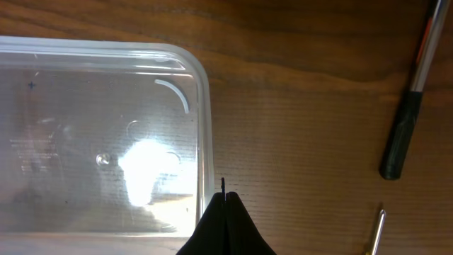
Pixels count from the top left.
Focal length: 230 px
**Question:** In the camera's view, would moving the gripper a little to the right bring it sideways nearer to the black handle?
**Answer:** yes

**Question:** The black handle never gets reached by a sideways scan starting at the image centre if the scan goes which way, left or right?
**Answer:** left

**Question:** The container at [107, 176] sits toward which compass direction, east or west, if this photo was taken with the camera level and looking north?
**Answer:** west

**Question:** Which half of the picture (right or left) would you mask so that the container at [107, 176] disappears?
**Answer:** left

